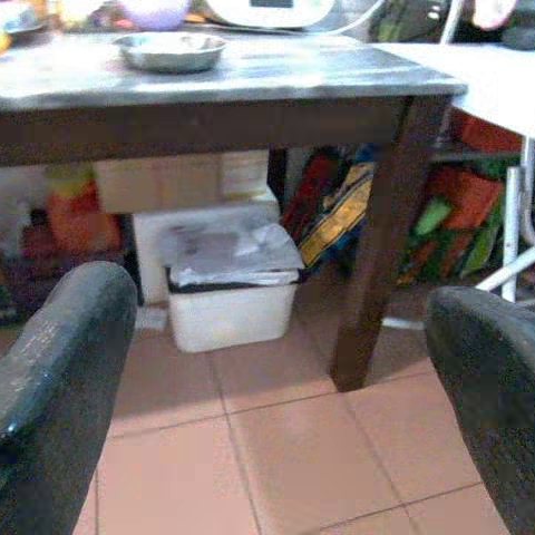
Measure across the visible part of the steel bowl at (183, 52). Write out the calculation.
Real size ≈ 13.2 cm
Edges: (120, 52), (221, 52)
Size in pixels = 221 - 120 = 101 px
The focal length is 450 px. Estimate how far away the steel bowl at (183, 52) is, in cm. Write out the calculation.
Depth = focal length * real size / size in pixels = 450 * 13.2 / 101 = 58.8 cm
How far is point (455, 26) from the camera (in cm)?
95.2
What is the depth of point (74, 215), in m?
1.113
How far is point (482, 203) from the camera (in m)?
1.194
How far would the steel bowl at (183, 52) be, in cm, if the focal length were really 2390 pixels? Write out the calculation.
Depth = focal length * real size / size in pixels = 2390 * 13.2 / 101 = 312.4 cm
